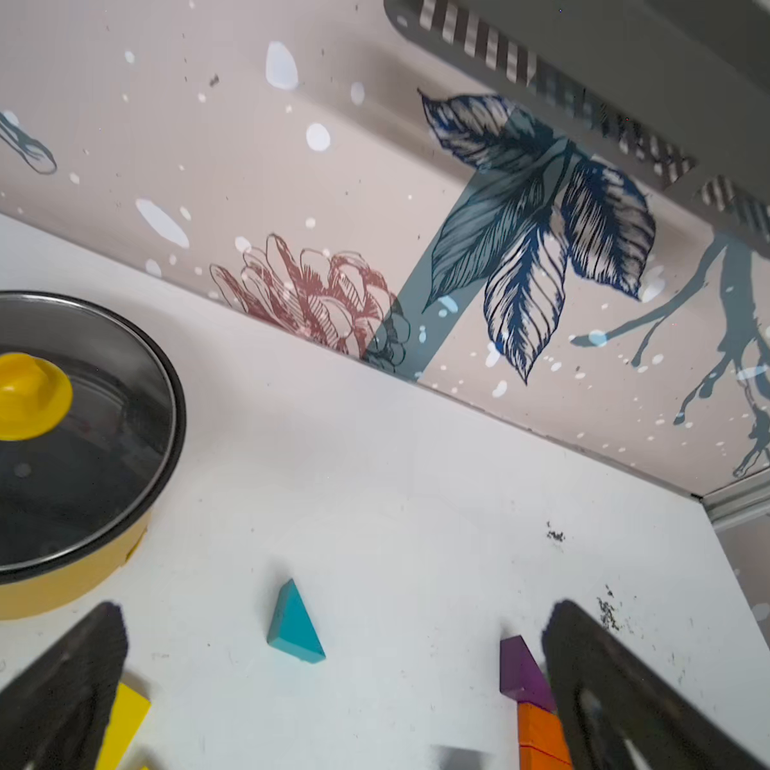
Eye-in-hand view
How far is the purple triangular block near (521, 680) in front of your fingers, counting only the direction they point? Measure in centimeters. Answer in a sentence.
The along-axis distance from the fingertips to the purple triangular block near (521, 680) works out to 15.9 centimeters.
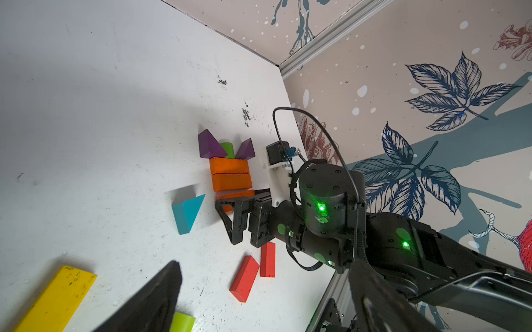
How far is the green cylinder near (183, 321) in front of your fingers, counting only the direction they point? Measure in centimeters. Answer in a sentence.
The along-axis distance from the fingertips to the green cylinder near (183, 321) works out to 6.0 centimeters.
